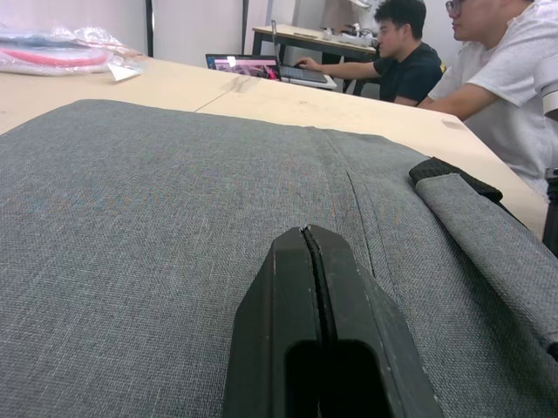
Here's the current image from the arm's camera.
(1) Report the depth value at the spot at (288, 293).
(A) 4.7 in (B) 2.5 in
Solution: B
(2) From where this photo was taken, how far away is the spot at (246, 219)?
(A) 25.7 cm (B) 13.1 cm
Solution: B
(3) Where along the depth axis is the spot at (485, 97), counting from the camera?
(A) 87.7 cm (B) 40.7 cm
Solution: A
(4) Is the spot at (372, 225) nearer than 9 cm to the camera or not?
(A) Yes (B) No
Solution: B
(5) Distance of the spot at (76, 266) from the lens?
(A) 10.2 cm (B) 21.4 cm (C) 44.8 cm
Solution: A
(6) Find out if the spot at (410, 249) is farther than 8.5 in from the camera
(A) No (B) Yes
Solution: A
